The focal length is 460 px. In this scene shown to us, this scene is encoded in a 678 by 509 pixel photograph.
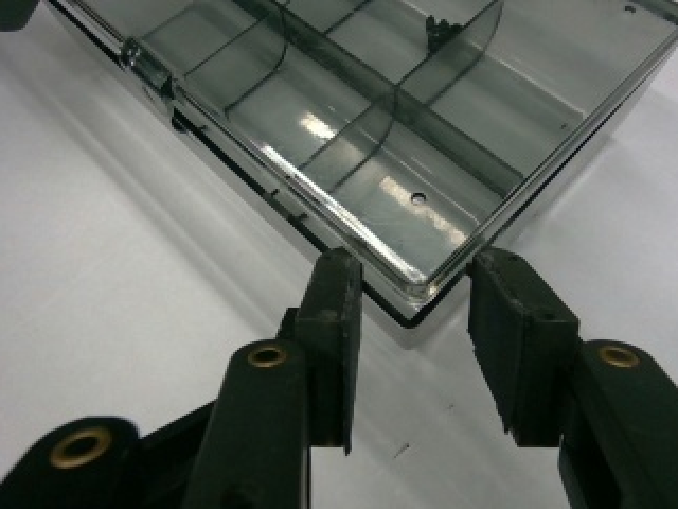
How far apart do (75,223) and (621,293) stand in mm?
195

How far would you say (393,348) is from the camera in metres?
0.146

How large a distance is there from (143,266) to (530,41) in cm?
17.7

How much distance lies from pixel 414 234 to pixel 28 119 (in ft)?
0.551

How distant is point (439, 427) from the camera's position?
13.6 cm

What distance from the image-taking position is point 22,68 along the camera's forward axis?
0.214 metres

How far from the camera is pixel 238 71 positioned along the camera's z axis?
17.9cm

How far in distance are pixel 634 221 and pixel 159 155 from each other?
0.179 meters

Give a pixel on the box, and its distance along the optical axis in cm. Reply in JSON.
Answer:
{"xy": [386, 117], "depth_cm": 16.3}

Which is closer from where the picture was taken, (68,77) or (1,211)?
(1,211)

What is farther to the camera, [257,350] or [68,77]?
[68,77]

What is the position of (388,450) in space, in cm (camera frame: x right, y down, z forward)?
(1.5, 5.8, 13.5)

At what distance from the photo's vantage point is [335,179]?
0.562ft

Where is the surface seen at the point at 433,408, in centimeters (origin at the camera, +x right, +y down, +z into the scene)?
(2.9, 4.7, 13.8)

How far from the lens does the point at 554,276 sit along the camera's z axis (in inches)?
5.84

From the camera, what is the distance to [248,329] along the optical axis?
6.10 inches

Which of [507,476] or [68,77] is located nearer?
[507,476]

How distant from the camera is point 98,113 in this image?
199 millimetres
